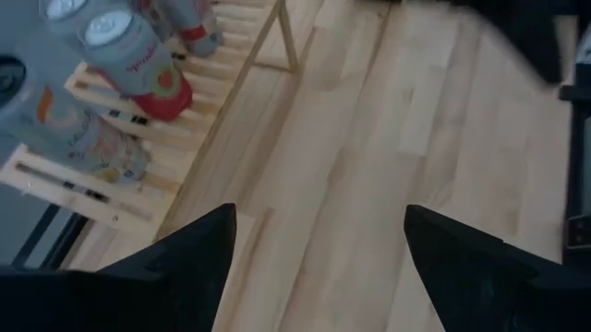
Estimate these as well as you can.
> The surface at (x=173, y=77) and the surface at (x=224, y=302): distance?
316 millimeters
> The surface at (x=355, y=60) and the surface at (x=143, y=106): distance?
401 millimeters
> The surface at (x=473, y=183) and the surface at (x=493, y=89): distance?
185 millimeters
